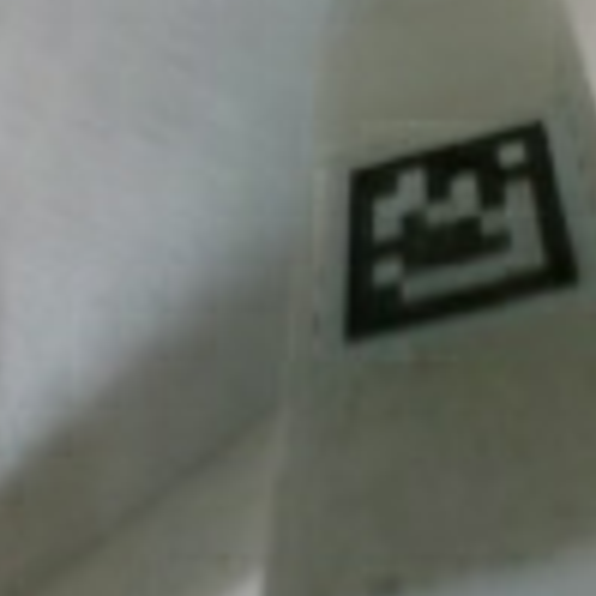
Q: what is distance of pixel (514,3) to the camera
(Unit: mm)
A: 116
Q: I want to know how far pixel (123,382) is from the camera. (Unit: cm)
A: 16.1
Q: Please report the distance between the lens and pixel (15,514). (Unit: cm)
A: 16.8
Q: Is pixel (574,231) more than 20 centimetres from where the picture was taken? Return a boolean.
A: False
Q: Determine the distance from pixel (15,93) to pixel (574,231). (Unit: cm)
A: 9.5
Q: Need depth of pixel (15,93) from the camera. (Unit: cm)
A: 14.9
